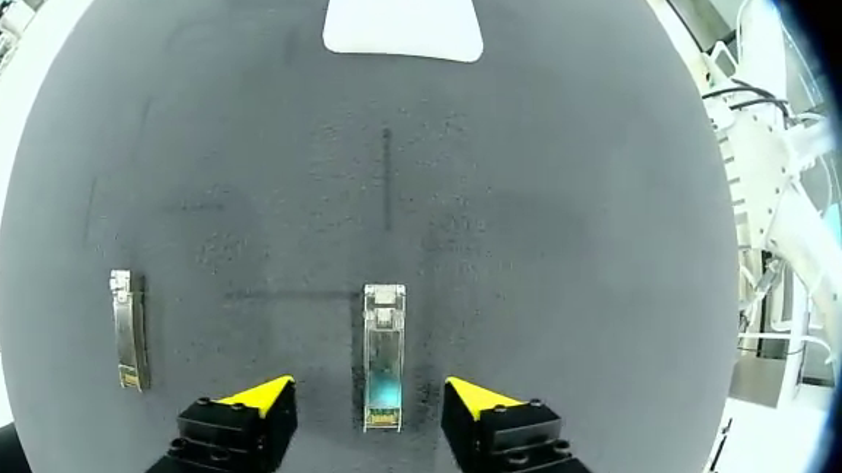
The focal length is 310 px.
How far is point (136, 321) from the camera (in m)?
0.107
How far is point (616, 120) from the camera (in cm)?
12.7
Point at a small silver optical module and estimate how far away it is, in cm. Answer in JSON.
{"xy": [385, 358], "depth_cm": 11.2}
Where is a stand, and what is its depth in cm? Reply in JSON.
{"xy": [403, 19], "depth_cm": 12.0}
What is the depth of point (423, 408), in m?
0.113
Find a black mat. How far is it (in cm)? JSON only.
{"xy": [390, 175], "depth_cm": 11.9}
